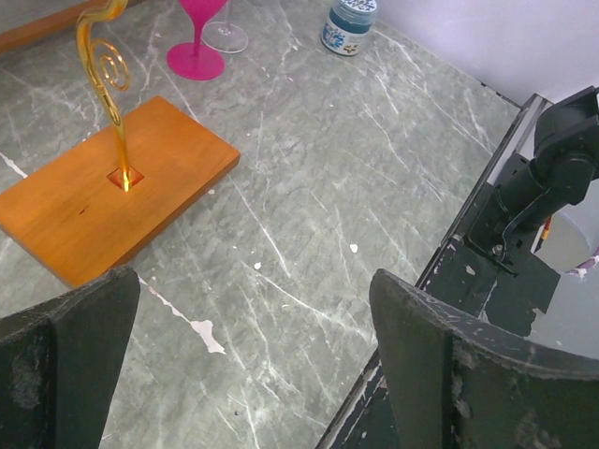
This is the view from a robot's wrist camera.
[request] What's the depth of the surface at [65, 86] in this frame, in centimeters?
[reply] 43.8 cm
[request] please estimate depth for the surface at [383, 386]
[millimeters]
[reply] 358 mm
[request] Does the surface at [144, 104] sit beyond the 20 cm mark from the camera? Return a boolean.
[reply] True
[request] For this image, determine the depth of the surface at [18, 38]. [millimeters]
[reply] 425 mm
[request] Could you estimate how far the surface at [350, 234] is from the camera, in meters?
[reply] 0.436 m
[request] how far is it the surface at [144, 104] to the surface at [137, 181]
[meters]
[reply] 0.105 m
